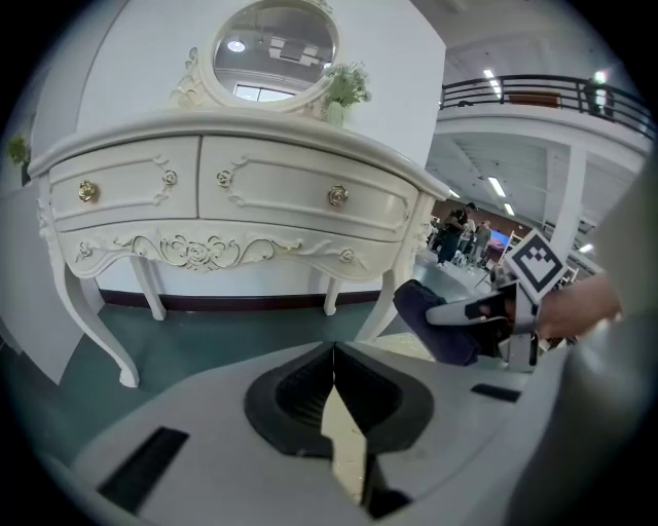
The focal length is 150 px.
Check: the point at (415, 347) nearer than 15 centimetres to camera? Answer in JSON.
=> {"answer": false}
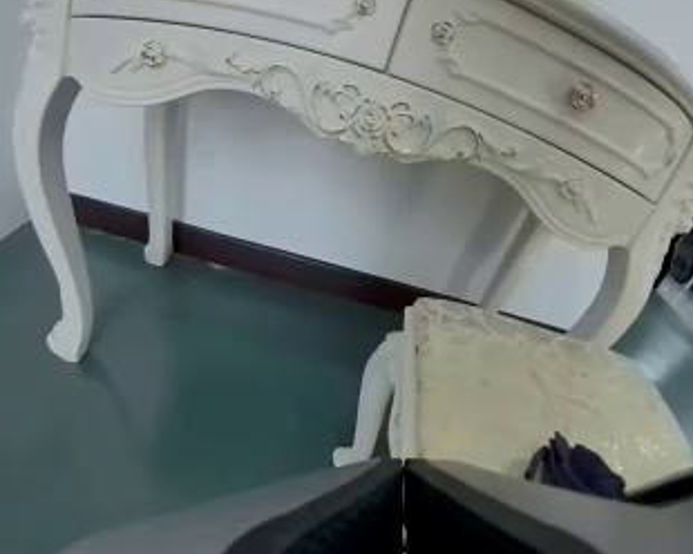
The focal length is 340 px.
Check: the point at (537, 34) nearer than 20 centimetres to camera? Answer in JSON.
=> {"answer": false}
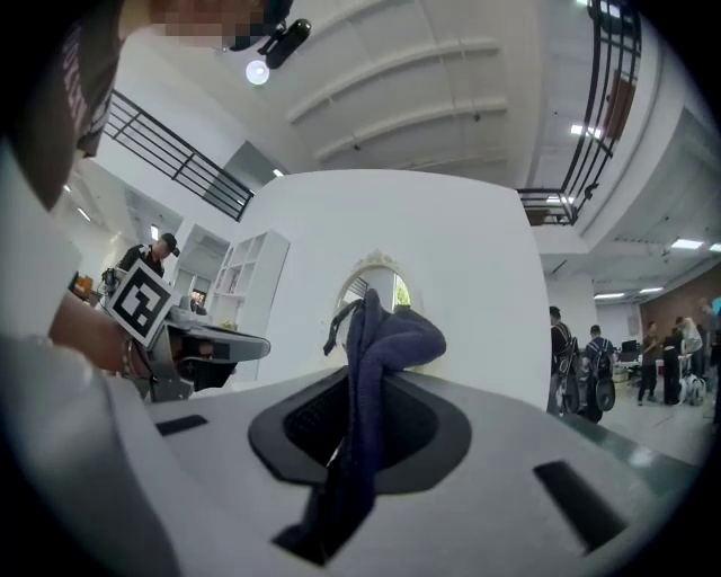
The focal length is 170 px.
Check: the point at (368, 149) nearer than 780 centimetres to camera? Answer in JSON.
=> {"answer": true}
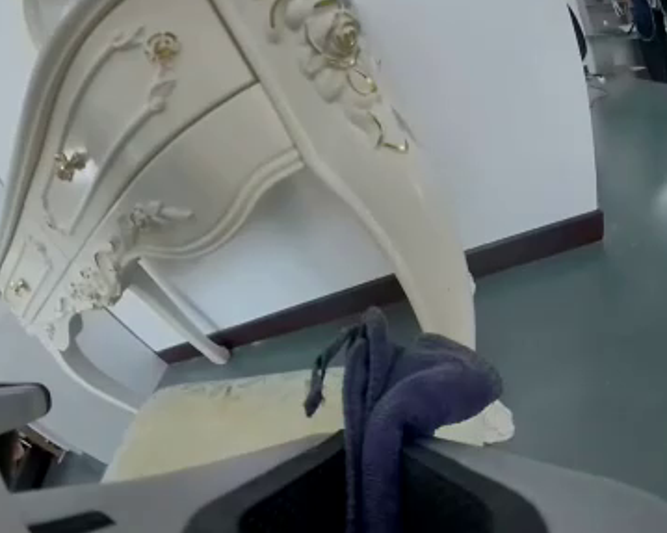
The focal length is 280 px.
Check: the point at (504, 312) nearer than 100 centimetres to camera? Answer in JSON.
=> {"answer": true}
